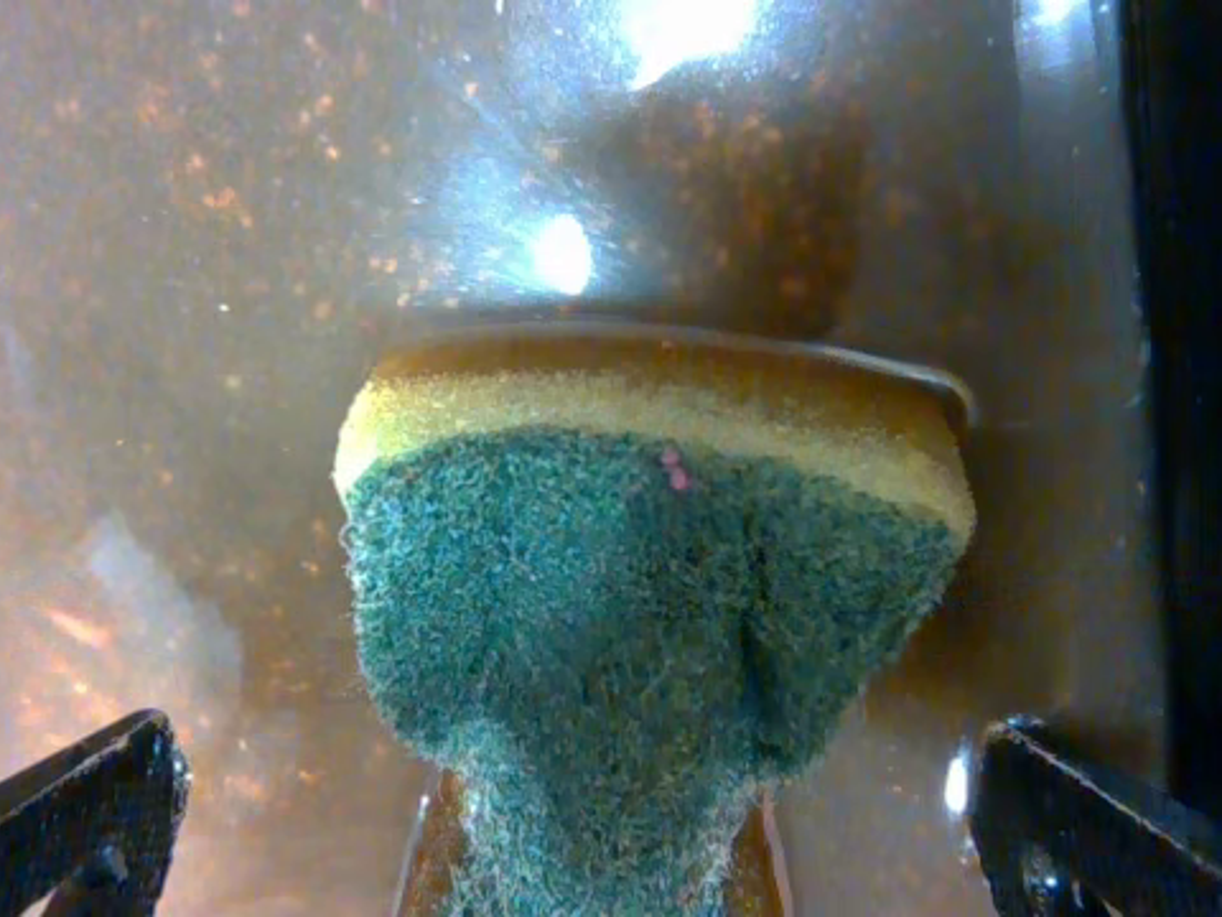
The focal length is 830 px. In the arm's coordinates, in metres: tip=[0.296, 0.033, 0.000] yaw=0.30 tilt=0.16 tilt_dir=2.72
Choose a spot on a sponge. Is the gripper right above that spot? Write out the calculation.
Sponge: at (655, 587)
Going straight down, the gripper lands at: (571, 758)
Error right in the image ~ 0.010 m
Error up in the image ~ 0.027 m
Image right, in the arm's axes = (cos(yaw), sin(yaw)) = (cos(0.30), sin(0.30)) = (0.955, 0.296)
Image up, in the arm's axes = (-sin(yaw), cos(yaw)) = (-0.296, 0.955)
Move = error right * image right + error up * image up = 0.010 * (0.955, 0.296) + 0.027 * (-0.296, 0.955) = (0.002, 0.029) m
Goal = tip + move = (0.296, 0.033) + (0.002, 0.029) = (0.298, 0.062) m
Distance to move = sqrt(0.002**2 + 0.029**2) = 0.029 m
Lined up (within 0.02 m)? 0.029 >= 0.02, so no
